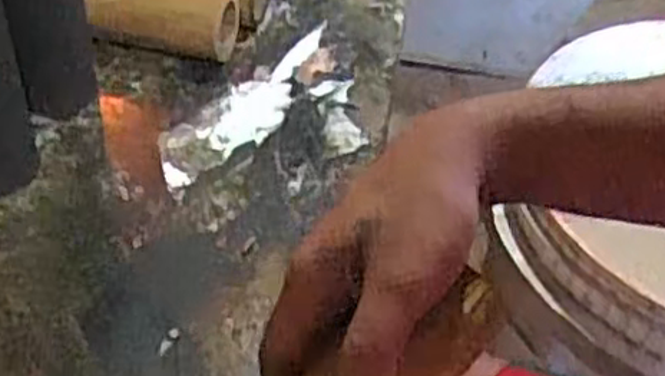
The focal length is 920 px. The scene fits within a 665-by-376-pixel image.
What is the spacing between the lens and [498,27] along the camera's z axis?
1.254 m

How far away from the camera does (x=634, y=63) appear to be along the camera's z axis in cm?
87.1

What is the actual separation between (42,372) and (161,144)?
0.649 ft

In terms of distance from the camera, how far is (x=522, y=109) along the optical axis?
38.8 centimetres

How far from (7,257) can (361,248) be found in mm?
285

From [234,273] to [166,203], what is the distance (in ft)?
0.255

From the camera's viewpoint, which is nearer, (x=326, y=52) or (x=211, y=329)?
(x=211, y=329)

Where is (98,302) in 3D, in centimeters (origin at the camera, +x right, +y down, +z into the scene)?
(-13.6, 6.6, 53.7)

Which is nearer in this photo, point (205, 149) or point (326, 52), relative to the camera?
point (205, 149)

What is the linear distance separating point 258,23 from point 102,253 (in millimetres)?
271

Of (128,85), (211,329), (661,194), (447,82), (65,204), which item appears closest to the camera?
(661,194)

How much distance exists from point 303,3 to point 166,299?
345mm

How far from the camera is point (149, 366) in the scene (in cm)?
50.8

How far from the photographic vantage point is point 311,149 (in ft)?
2.114

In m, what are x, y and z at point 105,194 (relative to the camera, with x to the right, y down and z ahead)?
(-0.149, 0.004, 0.606)

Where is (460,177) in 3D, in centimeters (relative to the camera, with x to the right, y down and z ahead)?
(5.3, -0.5, 37.8)

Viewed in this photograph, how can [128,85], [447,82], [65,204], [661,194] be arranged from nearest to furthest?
[661,194] → [65,204] → [128,85] → [447,82]

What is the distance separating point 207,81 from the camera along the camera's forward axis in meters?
0.704

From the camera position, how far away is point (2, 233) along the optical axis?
1.898ft

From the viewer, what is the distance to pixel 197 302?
54.0cm

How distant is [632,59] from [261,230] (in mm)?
459

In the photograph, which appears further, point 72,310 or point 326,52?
point 326,52

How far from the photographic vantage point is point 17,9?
2.196 feet
